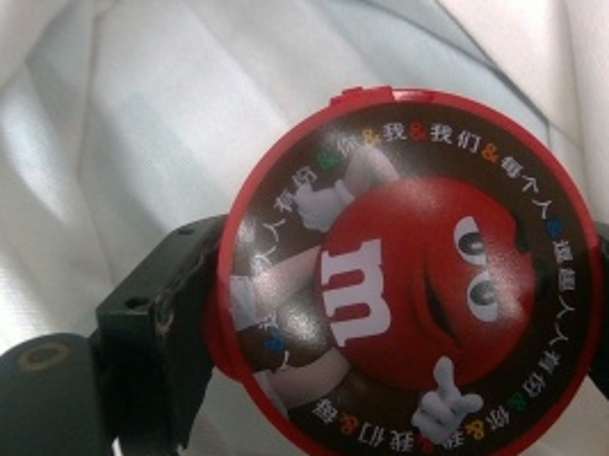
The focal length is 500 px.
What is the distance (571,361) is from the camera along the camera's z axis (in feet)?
0.263

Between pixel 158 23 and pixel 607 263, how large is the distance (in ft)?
0.511

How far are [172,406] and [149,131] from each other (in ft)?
0.388

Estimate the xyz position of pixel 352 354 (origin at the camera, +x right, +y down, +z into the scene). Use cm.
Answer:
(0.8, 2.1, 8.2)

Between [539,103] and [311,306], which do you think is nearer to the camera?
[311,306]

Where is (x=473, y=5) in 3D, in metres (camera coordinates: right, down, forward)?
(0.056, -0.073, 0.158)

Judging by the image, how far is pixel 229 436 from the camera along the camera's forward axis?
155 millimetres

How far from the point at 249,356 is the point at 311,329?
11 millimetres

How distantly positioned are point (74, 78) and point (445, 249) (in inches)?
5.24

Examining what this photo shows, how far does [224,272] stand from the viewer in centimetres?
8.3

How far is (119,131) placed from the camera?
0.555 ft

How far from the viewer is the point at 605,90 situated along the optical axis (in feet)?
0.452

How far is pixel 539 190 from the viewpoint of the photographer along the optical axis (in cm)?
8.2

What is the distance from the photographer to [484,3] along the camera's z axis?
0.517ft

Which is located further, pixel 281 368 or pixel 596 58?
pixel 596 58

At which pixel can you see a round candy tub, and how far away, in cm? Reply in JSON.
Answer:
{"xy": [409, 286], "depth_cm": 8.2}

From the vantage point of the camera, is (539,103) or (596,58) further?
(539,103)

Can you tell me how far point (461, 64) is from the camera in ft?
0.574
